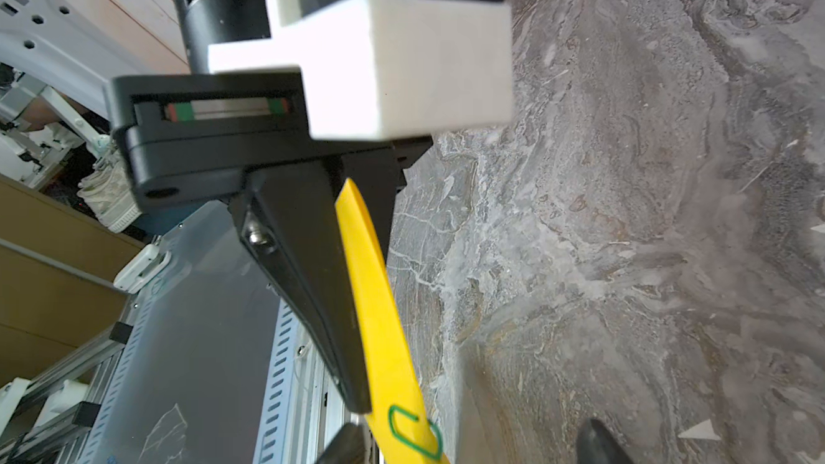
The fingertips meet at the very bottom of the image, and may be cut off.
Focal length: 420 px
Q1. Is the gripper's aim off the green paperclip near (x=415, y=431) by no more than 0.9 centimetres?
A1. No

Q2. Tell me how far into the scene the green paperclip near (x=415, y=431) sits, measured from the camera. Report lengths in cm.
A2. Close to 11.4 centimetres.

